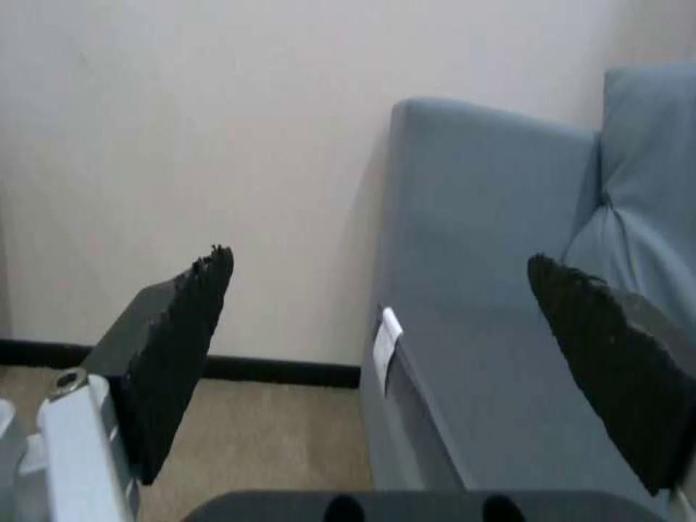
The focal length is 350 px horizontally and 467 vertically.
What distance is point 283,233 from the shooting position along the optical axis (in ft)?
2.746

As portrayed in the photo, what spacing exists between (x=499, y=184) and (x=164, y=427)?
73.0cm

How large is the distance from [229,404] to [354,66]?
65.1 cm

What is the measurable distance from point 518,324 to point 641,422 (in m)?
0.617

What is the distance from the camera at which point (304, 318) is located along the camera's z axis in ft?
2.923

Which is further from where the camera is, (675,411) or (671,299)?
(671,299)

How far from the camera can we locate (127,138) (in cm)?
74.7

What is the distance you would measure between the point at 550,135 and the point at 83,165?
3.211 feet

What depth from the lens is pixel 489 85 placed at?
32.74 inches

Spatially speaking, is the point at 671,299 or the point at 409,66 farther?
the point at 409,66

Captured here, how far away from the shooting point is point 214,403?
0.816 metres

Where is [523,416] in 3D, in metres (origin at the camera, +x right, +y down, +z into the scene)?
(0.197, 0.131, 0.394)

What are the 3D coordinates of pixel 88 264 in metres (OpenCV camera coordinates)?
(-0.585, 0.004, 0.785)

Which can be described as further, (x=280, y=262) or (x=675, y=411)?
(x=280, y=262)

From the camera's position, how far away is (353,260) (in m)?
0.876

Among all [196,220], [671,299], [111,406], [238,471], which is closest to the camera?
[111,406]

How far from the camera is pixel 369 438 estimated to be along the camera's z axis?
728mm

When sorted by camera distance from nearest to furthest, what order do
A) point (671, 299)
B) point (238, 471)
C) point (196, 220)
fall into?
1. point (671, 299)
2. point (238, 471)
3. point (196, 220)

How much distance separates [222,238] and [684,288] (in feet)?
2.831

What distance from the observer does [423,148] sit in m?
0.694

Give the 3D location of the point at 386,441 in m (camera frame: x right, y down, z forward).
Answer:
(0.061, 0.218, 0.569)

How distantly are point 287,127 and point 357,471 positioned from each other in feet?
1.908

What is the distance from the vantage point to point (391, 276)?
2.343 ft
